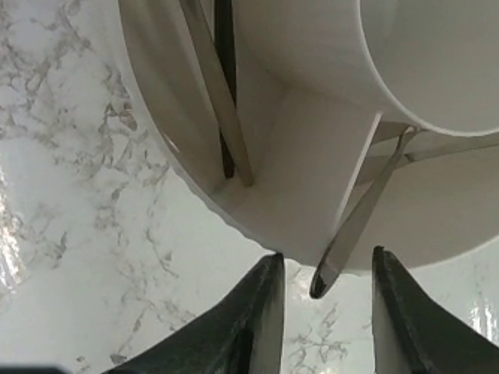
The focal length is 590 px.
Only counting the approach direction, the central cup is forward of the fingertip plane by 8.9 centimetres.
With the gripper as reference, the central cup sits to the right.
